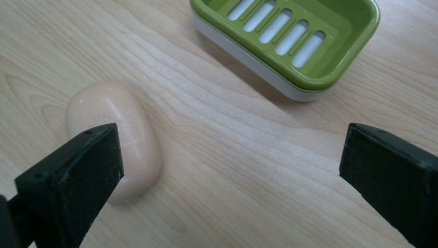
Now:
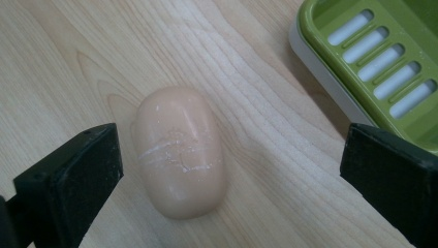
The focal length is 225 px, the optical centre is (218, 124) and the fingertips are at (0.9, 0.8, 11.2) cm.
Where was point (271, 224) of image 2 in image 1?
[214, 188]
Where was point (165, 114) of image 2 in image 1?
[90, 104]
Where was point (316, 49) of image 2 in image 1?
[217, 26]
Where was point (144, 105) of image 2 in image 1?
[71, 104]
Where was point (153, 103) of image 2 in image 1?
[77, 99]
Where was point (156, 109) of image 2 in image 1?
[81, 102]
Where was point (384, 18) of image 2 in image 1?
out of view
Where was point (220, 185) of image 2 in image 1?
[154, 159]
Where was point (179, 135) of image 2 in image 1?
[104, 120]
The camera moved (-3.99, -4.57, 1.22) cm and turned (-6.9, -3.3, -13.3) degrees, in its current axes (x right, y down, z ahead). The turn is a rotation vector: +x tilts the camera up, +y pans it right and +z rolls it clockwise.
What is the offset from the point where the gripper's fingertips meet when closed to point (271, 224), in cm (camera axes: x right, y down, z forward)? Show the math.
Same point in image 1: (214, 188)
Lens distortion: small
Corrected for the turn = (214, 188) rotated by (6.9, 3.3, 13.3) degrees = (216, 159)
Parallax in y = 159 - 224 = -65 px
Pixels from centre = 159 - 124 = 35 px
Depth = (focal length * move down - pixels from centre * move ahead) / parallax = (225 * (-4.57) - 35 * 1.22) / (-65) = (-1028.25 - 42.7) / (-65) = -1070.95 / (-65) = 16.5 cm
Right of the camera = (x - centre x) * depth / focal length = (271 - 218) * 16.5 / 225 = 3.9 cm
Down from the camera = (y - centre y) * depth / focal length = (224 - 124) * 16.5 / 225 = 7.3 cm
Offset = (right, down, depth) - fingertips = (3.9, 7.3, 16.5) - (0.9, 0.8, 11.2) = (3.0, 6.5, 5.3) cm
Would the fingertips close on that exact spot? no
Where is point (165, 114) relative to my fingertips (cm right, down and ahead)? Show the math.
Same point in image 1: (90, 104)
Lens distortion: small
Corrected for the turn = (90, 104) rotated by (6.9, 3.3, 13.3) degrees = (115, 50)
Parallax in y = 50 - 114 = -64 px
Pixels from centre = 50 - 124 = -74 px
Depth = (focal length * move down - pixels from centre * move ahead) / parallax = (225 * (-4.57) - (-74) * 1.22) / (-64) = (-1028.25 - (-90.28)) / (-64) = -937.97 / (-64) = 14.7 cm
Right of the camera = (x - centre x) * depth / focal length = (165 - 218) * 14.7 / 225 = -3.5 cm
Down from the camera = (y - centre y) * depth / focal length = (114 - 124) * 14.7 / 225 = -0.7 cm
Offset = (right, down, depth) - fingertips = (-3.5, -0.7, 14.7) - (0.9, 0.8, 11.2) = (-4.4, -1.5, 3.5) cm
Would the fingertips close on that exact spot? no
